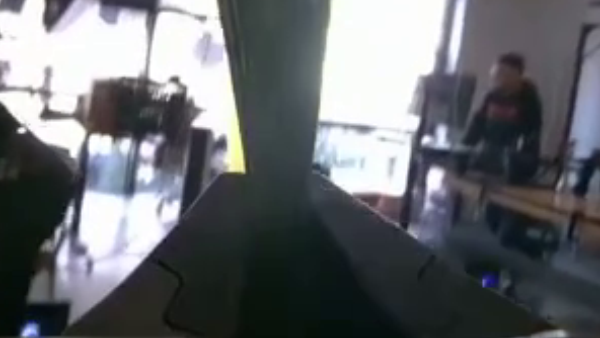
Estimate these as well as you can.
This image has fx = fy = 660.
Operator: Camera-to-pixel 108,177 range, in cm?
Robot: 434 cm
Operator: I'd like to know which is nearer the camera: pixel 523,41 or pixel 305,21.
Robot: pixel 305,21
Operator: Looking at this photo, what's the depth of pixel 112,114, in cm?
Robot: 420 cm
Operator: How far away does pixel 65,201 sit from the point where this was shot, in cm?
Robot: 58 cm
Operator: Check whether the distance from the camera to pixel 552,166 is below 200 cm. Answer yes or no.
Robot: no
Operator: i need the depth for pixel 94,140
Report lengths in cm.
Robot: 428 cm
